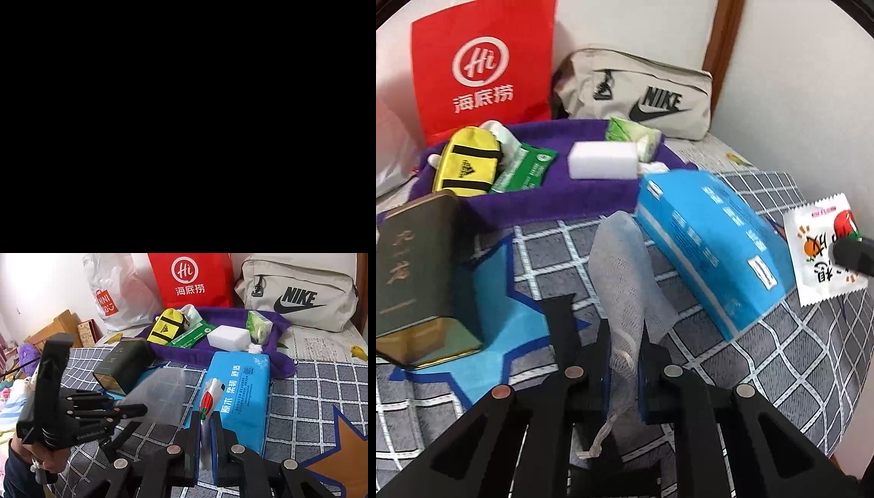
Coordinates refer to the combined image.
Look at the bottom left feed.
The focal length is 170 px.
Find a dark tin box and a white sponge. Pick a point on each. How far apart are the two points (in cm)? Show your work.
Dark tin box: pixel (124, 367), depth ≈ 30.0 cm
White sponge: pixel (229, 338), depth ≈ 32.4 cm
Difference in the image plane ≈ 21.0 cm
Depth difference = 32.4 - 30.0 = 2.4 cm
Straight-line distance = √(difference in the image plane² + depth difference²) = √(21.0² + 2.4²) = 21.1 cm
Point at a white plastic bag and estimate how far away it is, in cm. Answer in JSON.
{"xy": [113, 290], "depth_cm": 42.7}
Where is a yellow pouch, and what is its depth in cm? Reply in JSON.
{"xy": [165, 328], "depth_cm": 41.4}
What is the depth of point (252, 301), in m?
0.416
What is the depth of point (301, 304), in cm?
35.2
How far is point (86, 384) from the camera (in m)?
0.373
